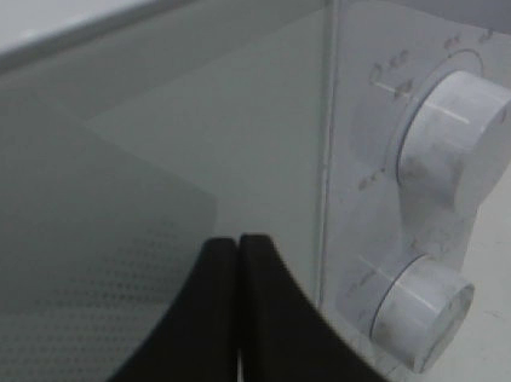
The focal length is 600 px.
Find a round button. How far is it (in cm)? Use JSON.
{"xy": [464, 133], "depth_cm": 16.0}
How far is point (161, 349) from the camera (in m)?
0.079
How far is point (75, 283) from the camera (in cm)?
10.3
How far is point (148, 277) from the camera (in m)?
0.115
